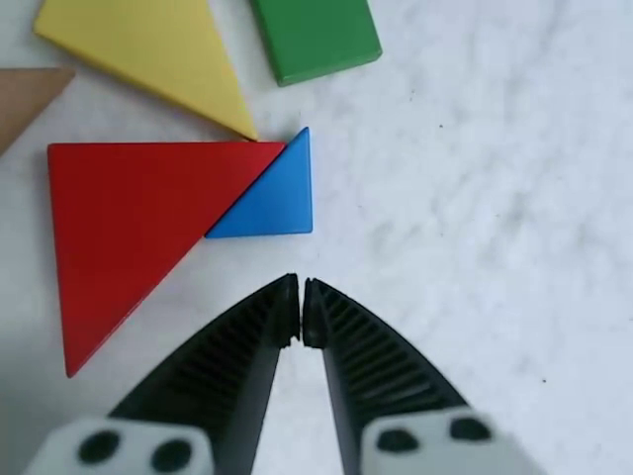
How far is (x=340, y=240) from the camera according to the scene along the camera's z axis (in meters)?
0.216

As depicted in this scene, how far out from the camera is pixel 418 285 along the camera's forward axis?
8.87 inches

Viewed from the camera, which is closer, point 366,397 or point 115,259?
point 366,397

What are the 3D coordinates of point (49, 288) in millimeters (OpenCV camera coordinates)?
(-118, 21, 190)

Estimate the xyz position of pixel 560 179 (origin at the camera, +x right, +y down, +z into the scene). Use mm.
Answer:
(126, -31, 242)

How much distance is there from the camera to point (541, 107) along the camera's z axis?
23.9 cm

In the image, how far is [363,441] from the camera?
0.077 m

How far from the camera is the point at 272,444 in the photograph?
0.694 feet

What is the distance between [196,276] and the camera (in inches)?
7.96

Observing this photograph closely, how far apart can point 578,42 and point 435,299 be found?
0.526 ft

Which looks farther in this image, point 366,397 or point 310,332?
point 310,332

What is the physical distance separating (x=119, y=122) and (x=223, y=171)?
2.04 inches

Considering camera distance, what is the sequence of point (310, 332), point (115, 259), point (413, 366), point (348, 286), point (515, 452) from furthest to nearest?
point (348, 286) > point (115, 259) > point (310, 332) > point (413, 366) > point (515, 452)

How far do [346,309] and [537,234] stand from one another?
0.531ft

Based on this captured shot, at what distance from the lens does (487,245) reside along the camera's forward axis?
23.3cm

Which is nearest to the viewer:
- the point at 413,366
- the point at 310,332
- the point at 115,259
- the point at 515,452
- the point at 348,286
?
the point at 515,452

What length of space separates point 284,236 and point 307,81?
7.4cm

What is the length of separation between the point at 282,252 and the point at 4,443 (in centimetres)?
14.2

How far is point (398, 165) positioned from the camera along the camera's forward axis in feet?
0.730

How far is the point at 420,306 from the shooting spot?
226 mm

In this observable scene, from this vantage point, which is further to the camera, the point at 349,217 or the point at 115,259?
the point at 349,217

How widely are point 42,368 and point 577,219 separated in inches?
10.67

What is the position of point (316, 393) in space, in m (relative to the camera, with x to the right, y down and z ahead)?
(-0.005, 0.075, 0.215)
